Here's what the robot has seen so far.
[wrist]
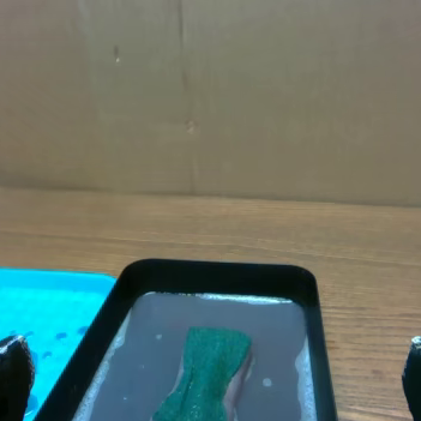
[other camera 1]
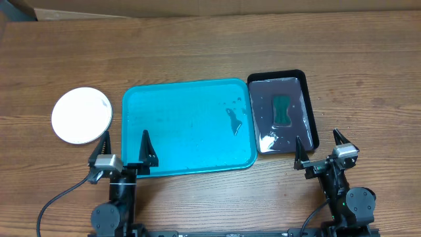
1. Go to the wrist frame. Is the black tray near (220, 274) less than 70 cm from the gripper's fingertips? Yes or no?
yes
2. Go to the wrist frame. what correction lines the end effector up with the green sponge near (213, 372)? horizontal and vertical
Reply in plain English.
The move is 0.2 cm to the left and 15.8 cm down.
